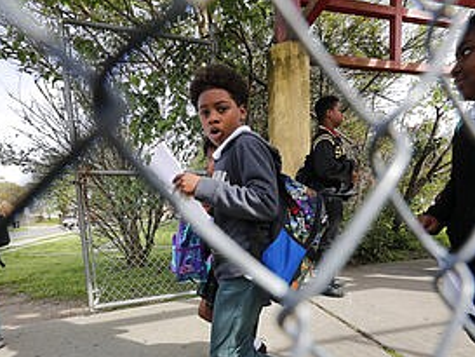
Can you see whether the white paper at pixel [169, 169] or the blue backpack at pixel [296, 230] is farther from the camera? Answer in a sentence. As for the white paper at pixel [169, 169] and the blue backpack at pixel [296, 230], the farther away is the blue backpack.
Checking: how far is the blue backpack at pixel [296, 230] from the white paper at pixel [169, 169]? Roughly is fine. Answer in a sentence. As the crow flies, the blue backpack at pixel [296, 230] to the white paper at pixel [169, 169] is 0.5 m.
